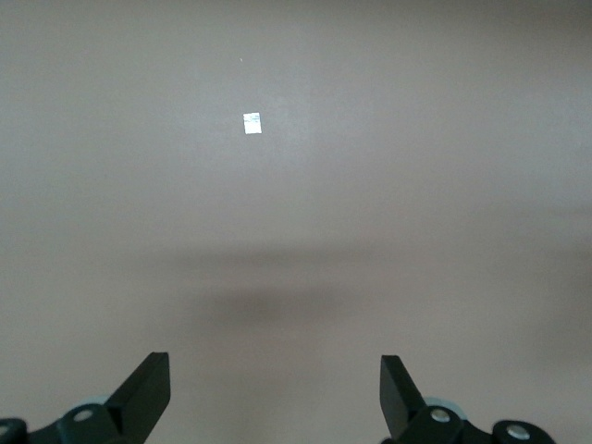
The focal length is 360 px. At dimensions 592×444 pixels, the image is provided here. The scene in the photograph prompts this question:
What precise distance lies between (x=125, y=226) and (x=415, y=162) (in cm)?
46.0

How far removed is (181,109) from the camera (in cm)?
52.5

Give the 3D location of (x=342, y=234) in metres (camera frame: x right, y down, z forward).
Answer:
(0.070, 0.014, 0.573)

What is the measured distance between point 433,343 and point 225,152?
18.46 inches

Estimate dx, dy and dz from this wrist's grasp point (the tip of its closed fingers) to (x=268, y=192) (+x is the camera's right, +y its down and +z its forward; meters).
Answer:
(-0.036, -0.114, 0.393)

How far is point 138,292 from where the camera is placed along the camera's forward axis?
22.06 inches

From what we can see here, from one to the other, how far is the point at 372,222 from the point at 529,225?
26.8cm

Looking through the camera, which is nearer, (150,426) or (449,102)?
(150,426)

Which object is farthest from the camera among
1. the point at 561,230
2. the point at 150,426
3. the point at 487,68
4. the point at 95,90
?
the point at 561,230

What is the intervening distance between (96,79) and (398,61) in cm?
44.0

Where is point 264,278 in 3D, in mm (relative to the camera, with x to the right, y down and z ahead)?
(-56, 84, 574)

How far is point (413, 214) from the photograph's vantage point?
57.4 centimetres

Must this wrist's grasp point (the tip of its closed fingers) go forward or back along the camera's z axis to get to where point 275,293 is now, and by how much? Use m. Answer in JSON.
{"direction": "forward", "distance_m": 0.414}

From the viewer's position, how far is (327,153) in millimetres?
552

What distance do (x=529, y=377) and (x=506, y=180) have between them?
0.360 metres

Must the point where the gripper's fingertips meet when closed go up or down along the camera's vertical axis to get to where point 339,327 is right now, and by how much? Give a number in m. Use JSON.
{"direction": "down", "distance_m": 0.107}

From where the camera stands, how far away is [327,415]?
622 millimetres

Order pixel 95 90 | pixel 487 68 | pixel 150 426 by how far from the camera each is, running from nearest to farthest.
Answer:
pixel 150 426 < pixel 95 90 < pixel 487 68

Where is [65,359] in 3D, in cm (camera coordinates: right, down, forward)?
(-37.6, 21.4, 57.1)

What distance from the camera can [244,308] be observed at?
0.577 metres

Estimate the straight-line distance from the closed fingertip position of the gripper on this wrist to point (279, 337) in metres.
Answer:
0.442

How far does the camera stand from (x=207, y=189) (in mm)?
550

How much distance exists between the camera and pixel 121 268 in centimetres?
55.3

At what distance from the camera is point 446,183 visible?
0.570 metres

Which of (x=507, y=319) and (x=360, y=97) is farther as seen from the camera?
(x=507, y=319)

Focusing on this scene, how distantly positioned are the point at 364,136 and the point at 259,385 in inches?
17.39

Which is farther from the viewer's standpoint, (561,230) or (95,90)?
(561,230)
